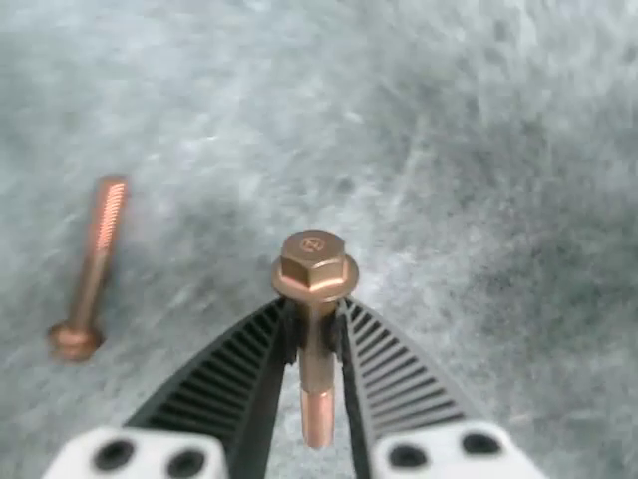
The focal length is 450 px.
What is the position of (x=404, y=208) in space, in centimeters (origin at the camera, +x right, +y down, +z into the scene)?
(2.8, -1.0, 14.7)

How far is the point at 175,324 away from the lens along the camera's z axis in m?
0.166

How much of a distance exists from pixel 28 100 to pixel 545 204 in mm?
174

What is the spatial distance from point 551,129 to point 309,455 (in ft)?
0.465

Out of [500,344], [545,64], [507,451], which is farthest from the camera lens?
[500,344]

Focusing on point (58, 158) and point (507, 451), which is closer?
point (507, 451)

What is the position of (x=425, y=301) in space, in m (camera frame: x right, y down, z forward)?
(0.036, 0.021, 0.154)

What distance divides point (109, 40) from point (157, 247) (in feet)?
0.228

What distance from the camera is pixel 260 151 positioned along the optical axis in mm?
148

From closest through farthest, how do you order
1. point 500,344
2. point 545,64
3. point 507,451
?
1. point 507,451
2. point 545,64
3. point 500,344

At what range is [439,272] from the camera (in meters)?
0.151

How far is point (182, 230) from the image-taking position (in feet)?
0.516

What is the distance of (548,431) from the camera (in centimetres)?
16.0

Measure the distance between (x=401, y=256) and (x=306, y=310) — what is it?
49 millimetres

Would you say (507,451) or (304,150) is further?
(304,150)

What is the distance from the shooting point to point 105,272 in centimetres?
16.4

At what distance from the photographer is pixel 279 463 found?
0.571 ft

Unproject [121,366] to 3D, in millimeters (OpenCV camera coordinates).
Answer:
(-75, 48, 172)

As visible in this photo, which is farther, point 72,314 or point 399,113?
point 72,314

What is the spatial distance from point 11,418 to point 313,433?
13.5 centimetres

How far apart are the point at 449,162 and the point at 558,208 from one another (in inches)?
1.46

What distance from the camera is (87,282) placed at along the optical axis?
164 millimetres

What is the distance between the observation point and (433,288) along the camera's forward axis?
0.153m
